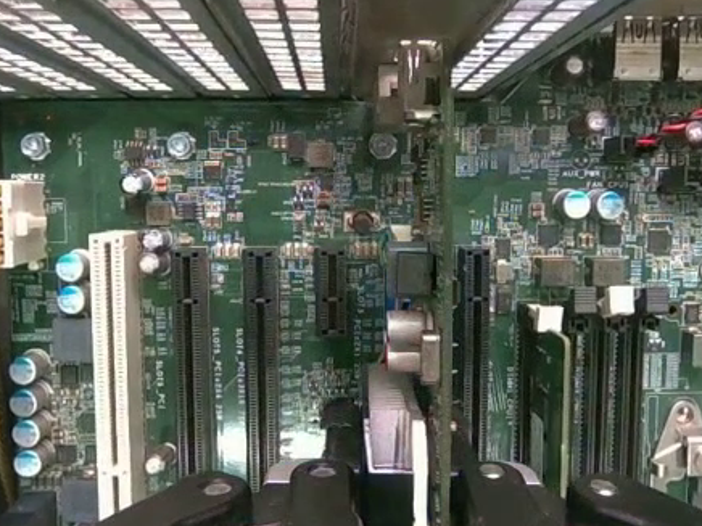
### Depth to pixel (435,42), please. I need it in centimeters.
About 11.4 cm

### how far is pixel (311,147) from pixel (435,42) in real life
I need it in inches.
About 2.9 in

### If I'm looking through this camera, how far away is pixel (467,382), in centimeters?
About 18.8 cm

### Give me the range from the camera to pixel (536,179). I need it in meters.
About 0.186 m

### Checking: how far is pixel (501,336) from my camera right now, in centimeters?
About 19.1 cm

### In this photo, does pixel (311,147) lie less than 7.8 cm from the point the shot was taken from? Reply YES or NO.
NO

